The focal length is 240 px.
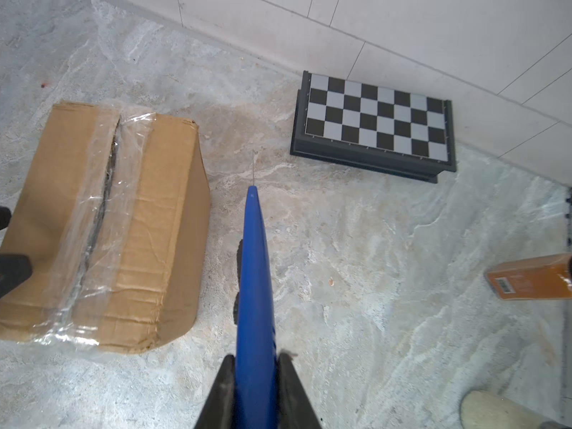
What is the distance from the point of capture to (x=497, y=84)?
42.0 centimetres

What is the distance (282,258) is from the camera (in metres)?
0.35

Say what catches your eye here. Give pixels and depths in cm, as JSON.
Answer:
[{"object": "blue plastic utility knife", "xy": [254, 267], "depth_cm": 9.4}]

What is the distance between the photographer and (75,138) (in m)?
0.18

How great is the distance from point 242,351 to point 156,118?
0.669 feet

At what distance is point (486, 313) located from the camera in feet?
1.28

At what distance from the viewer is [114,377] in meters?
0.26

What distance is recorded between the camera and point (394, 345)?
0.34 m

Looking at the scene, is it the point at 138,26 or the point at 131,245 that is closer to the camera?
the point at 131,245

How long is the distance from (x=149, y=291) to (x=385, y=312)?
0.32 metres

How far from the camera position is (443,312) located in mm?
376

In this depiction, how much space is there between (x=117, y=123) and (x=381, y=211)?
369 mm

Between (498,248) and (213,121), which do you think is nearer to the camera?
(213,121)

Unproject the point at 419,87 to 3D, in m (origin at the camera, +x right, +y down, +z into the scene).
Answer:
(0.215, -0.195, 0.453)

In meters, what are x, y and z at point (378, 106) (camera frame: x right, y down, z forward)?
(0.142, -0.160, 0.425)

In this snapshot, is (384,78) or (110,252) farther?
(384,78)

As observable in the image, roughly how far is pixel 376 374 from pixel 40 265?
15.08 inches

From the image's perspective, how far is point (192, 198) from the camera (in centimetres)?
21.5
